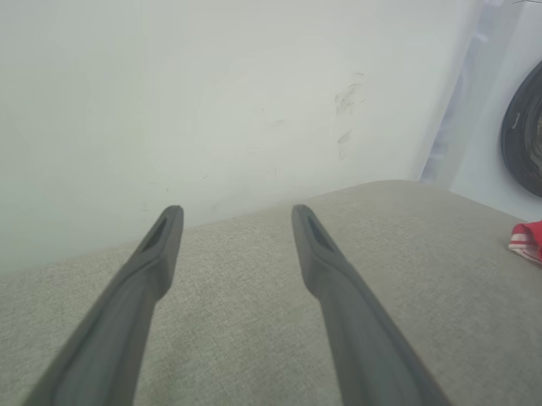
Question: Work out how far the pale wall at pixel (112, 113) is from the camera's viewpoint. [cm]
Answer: 35.2 cm.

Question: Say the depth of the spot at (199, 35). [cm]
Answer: 38.2 cm.

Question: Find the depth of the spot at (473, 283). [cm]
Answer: 25.6 cm.

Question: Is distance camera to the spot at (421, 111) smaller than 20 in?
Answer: No.

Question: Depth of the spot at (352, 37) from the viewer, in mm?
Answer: 553 mm.

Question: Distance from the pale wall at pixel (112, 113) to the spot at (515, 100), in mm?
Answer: 954 mm.

